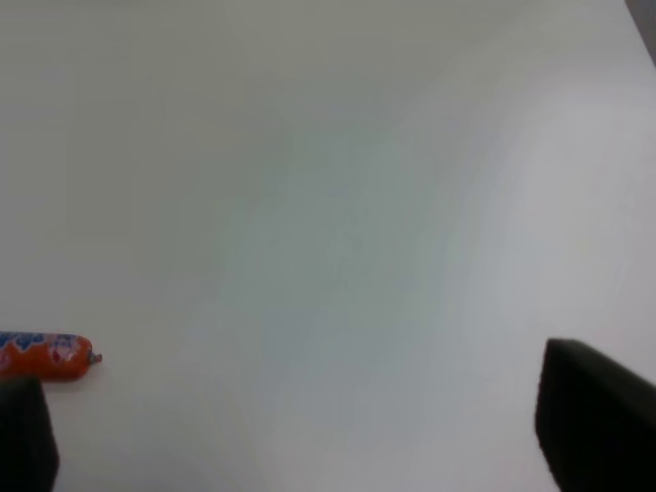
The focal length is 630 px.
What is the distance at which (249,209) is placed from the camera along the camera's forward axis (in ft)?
1.520

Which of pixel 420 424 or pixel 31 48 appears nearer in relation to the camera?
pixel 420 424

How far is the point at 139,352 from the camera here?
0.397m

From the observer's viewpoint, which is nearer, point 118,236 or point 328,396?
point 328,396

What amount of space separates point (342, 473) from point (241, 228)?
18.7 centimetres

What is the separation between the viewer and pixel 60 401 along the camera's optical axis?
0.378m

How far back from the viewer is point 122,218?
0.456 meters

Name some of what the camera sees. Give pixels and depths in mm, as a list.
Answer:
- sausage (46, 357): 370 mm

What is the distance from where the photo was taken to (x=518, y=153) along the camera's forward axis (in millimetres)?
501

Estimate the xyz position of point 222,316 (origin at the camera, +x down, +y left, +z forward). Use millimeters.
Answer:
(38, 73, 412)

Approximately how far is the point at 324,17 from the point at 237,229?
25.8 centimetres

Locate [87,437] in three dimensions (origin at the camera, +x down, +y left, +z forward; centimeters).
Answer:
(10.3, 14.2, 36.6)

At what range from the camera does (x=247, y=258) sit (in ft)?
1.440

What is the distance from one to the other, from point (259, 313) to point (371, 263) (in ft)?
0.279

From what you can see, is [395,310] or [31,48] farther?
[31,48]

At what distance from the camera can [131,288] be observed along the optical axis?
42.3 cm

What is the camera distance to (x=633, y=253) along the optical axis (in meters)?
0.447

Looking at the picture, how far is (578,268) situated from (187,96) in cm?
33.8
